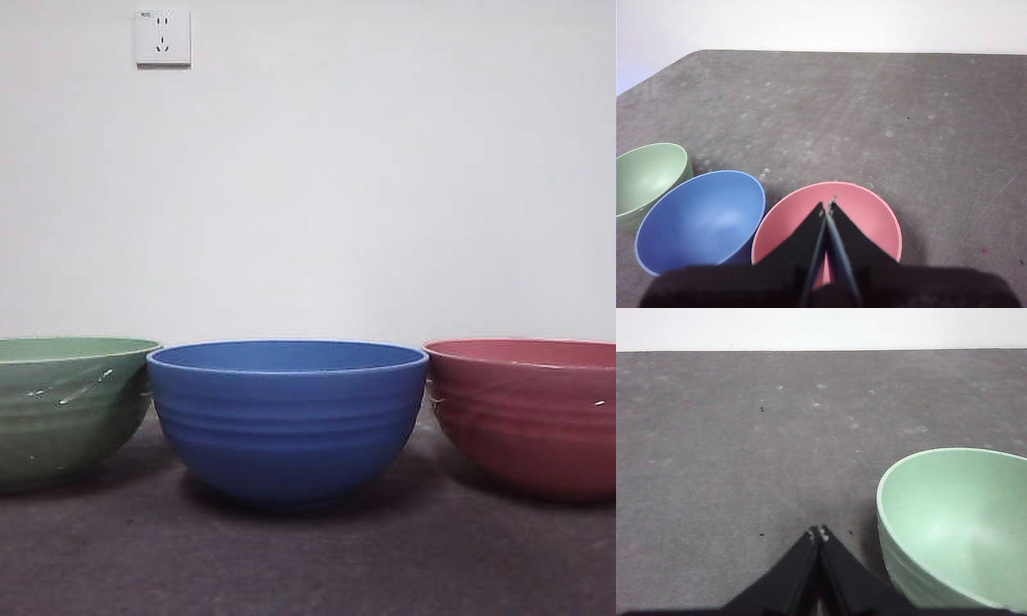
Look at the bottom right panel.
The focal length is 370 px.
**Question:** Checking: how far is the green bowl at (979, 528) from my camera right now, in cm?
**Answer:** Looks like 28.8 centimeters.

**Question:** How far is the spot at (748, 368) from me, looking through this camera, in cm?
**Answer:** It's 66.3 centimeters away.

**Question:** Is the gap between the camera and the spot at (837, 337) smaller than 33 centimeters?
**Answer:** No

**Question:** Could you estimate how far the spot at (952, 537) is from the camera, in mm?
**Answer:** Approximately 287 millimeters.

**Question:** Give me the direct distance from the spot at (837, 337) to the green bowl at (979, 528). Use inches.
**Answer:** It comes to 23.0 inches.

